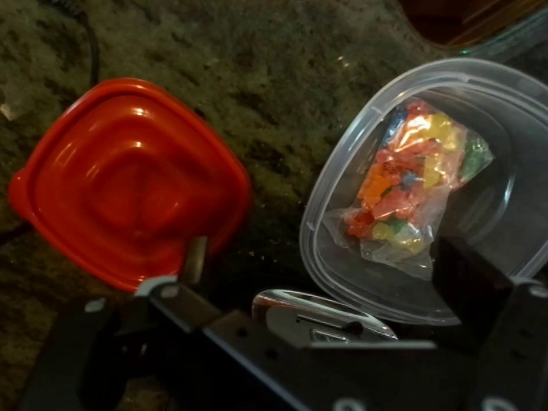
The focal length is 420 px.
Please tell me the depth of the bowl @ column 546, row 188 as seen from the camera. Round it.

About 0.28 m

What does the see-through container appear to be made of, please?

It appears to be made of clear plastic.

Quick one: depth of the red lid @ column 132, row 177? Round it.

About 0.32 m

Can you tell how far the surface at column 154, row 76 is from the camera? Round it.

About 0.30 m

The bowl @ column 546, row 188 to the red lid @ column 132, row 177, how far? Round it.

About 0.29 m

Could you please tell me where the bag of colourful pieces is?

In the clear container

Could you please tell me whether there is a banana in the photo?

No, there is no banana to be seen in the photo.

